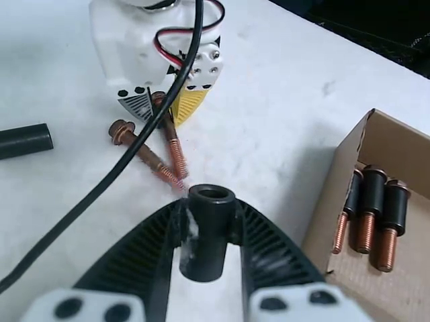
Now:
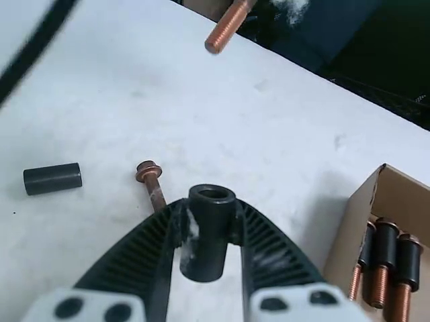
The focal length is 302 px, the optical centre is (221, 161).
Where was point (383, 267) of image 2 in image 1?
[370, 214]
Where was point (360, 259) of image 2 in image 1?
[346, 207]
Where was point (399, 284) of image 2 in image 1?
[385, 229]
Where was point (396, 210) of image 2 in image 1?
[384, 157]
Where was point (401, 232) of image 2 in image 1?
[389, 178]
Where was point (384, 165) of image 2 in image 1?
[373, 110]
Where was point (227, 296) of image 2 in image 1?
hidden
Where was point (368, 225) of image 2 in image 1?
[355, 172]
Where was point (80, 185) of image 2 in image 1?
[51, 147]
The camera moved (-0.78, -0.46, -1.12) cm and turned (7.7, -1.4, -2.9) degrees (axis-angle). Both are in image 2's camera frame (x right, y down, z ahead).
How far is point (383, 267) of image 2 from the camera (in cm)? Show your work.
Match in image 1: (370, 214)
Lens distortion: small
Corrected for the turn = (370, 214) rotated by (-7.7, 1.4, 2.9) degrees = (381, 266)
Shift in x = 381 - 383 = -2 px, too small to triangulate
Depth ~ 22.2 cm
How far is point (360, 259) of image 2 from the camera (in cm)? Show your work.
Match in image 1: (346, 207)
Lens distortion: small
Corrected for the turn = (346, 207) rotated by (-7.7, 1.4, 2.9) degrees = (355, 257)
Shift in x = 355 - 360 = -5 px, too small to triangulate
Depth ~ 21.6 cm
